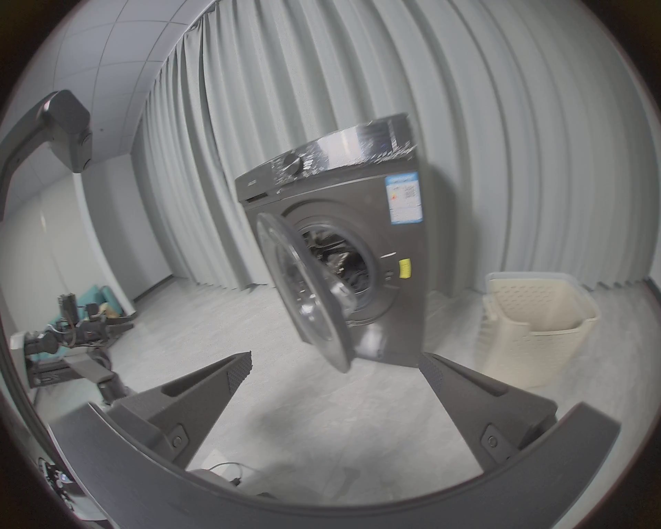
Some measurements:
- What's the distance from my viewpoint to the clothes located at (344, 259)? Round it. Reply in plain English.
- About 87 cm.
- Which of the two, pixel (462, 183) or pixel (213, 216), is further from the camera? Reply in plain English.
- That's pixel (213, 216).
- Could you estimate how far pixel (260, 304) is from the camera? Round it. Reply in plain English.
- Approximately 142 cm.
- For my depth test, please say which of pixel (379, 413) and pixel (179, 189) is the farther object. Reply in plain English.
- That's pixel (179, 189).
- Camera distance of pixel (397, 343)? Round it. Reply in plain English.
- It's 60 cm away.
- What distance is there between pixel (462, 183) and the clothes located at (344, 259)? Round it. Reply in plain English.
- Just about 68 cm.
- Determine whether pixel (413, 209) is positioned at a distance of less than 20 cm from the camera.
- no
